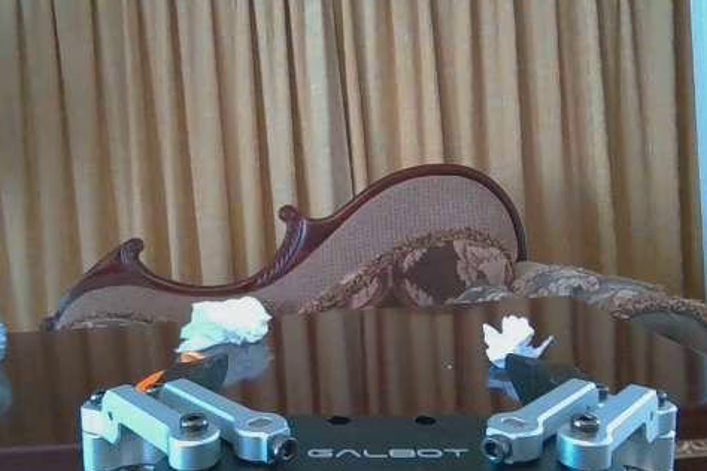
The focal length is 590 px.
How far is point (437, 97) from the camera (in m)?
2.556
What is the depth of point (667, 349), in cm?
55.6
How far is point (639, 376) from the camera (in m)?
0.490
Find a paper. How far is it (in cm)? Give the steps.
Position in the image: (234, 319)
Edges: (184, 327), (270, 318)
Span in pixels = √((270 - 184)² + (327 - 318)²) = 86 px
Real span ≈ 10.3 cm
Distance = focal length · real span / span in pixels = 590 · 10.3 / 86 = 70.7 cm
